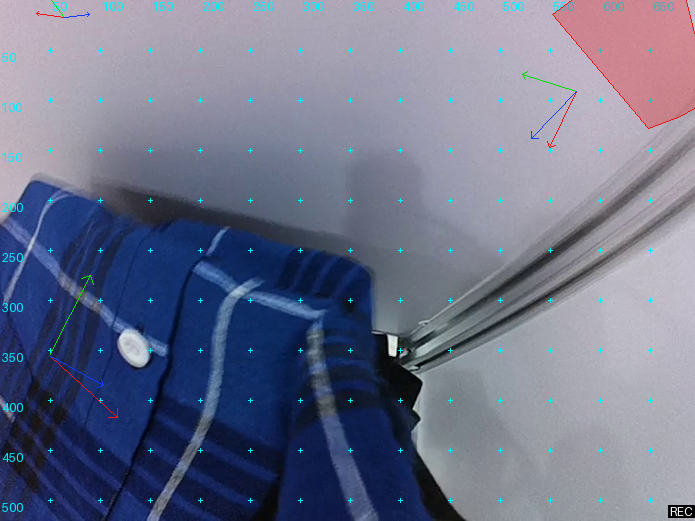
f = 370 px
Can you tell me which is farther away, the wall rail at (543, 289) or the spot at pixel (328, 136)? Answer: The wall rail at (543, 289)
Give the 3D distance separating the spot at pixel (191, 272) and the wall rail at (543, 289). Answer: 0.20 m
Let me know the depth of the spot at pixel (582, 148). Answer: 0.14 m
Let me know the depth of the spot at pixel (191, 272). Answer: 0.15 m
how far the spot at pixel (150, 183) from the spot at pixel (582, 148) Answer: 0.23 m
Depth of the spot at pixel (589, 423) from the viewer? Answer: 0.16 m
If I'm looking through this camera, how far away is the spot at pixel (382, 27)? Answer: 0.11 m
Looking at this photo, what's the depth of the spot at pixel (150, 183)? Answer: 0.20 m
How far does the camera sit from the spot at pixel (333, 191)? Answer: 0.19 m
